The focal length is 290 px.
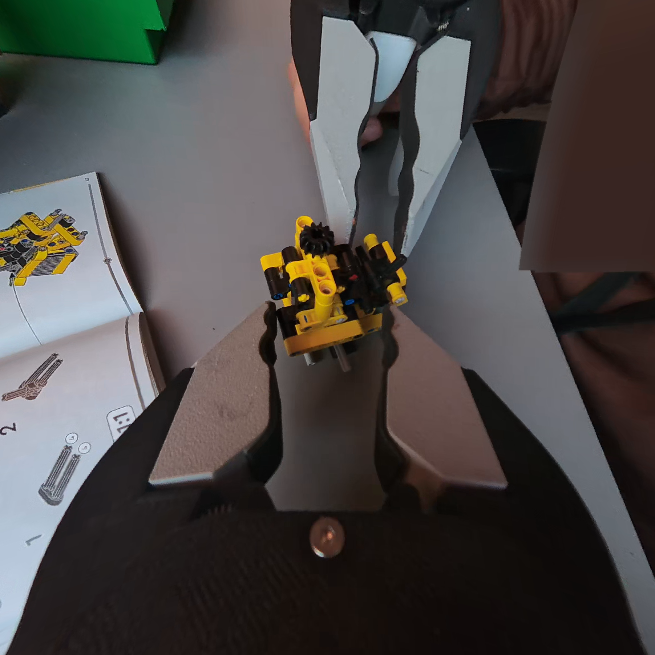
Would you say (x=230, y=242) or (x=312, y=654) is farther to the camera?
(x=230, y=242)

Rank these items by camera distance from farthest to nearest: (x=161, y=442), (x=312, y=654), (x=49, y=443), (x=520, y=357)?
(x=520, y=357) > (x=49, y=443) > (x=161, y=442) > (x=312, y=654)

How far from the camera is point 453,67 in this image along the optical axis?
0.135 meters

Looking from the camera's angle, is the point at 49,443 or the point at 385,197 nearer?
the point at 49,443

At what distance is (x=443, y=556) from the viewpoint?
0.046 m

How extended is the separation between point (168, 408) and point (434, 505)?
70mm

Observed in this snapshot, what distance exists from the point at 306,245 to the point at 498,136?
35.6 cm

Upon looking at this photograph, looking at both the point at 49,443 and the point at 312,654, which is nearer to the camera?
the point at 312,654

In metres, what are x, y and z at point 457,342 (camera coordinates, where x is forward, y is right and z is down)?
(0.180, 0.081, 0.010)

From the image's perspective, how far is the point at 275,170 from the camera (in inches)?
8.73

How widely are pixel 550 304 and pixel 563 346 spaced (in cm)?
3.2

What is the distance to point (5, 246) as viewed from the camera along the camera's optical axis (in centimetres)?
16.5

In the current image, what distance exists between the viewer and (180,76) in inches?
9.99

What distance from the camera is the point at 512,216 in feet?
1.225

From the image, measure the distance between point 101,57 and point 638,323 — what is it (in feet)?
1.433

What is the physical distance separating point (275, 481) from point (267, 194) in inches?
7.26

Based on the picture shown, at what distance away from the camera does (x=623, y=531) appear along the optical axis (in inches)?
5.70

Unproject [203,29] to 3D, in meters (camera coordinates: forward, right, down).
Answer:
(0.284, -0.116, -0.281)

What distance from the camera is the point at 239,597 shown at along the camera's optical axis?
43mm

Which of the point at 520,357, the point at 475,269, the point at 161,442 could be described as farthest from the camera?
the point at 475,269

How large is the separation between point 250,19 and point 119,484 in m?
0.418

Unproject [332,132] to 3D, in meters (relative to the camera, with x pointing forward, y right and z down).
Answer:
(0.135, 0.003, -0.088)

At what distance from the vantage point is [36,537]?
112mm
